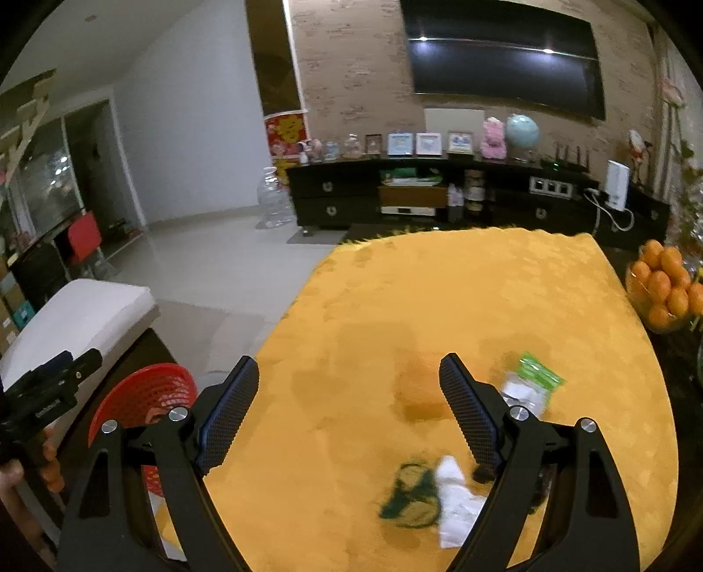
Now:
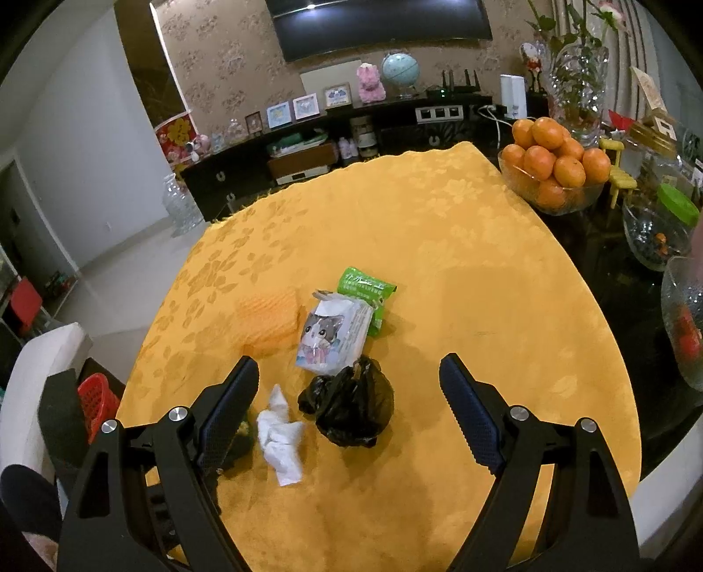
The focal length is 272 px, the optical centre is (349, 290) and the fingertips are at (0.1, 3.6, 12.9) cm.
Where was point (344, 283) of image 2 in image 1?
[523, 367]
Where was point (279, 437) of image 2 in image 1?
[466, 510]
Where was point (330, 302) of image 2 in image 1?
[518, 386]
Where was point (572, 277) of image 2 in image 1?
[662, 392]
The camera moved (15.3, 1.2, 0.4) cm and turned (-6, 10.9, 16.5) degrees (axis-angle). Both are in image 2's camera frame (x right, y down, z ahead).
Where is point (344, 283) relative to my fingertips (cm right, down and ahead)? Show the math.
Match in image 1: (523, 367)
Lens distortion: too large to triangulate
Estimated depth ≈ 26.9 cm
Right of the camera = (x - centre x) · depth / focal length = (344 - 349) · 26.9 / 272 = -0.5 cm
Down from the camera = (y - centre y) · depth / focal length = (283 - 290) · 26.9 / 272 = -0.7 cm
From the fingertips = (right, down, depth) - fingertips = (-0.5, -0.7, 26.9) - (0.1, 3.6, 12.9) = (-0.6, -4.3, 14.0) cm
Between the fingers? no
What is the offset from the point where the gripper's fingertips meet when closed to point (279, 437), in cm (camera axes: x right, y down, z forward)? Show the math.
Match in image 1: (466, 510)
Lens distortion: too large to triangulate
Estimated depth ≈ 17.5 cm
Right of the camera ≈ -5.1 cm
Down from the camera ≈ 10.8 cm
From the fingertips = (right, down, depth) - fingertips = (-5.1, 10.8, 17.5) - (0.1, 3.6, 12.9) = (-5.2, 7.2, 4.6) cm
Between the fingers? no
